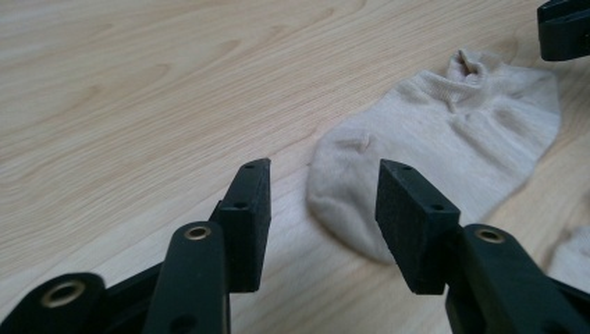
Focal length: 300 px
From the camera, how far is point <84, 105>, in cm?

17 centimeters

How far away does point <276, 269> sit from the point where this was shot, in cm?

12 centimeters

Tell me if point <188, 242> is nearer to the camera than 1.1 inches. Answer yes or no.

No

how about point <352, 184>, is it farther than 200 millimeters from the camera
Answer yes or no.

No

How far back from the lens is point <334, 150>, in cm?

15 centimeters

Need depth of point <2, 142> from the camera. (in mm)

154 millimeters

